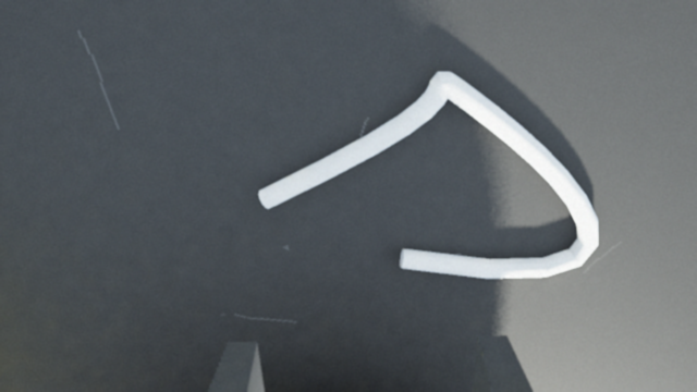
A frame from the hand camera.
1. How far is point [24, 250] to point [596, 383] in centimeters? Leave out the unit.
22.8
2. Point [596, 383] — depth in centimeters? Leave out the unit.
24.1
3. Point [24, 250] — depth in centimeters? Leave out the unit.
20.9
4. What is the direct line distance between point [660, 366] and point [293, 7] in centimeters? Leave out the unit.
20.0
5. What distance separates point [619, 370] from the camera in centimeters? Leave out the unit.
23.7
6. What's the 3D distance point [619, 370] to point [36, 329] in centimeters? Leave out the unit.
23.2
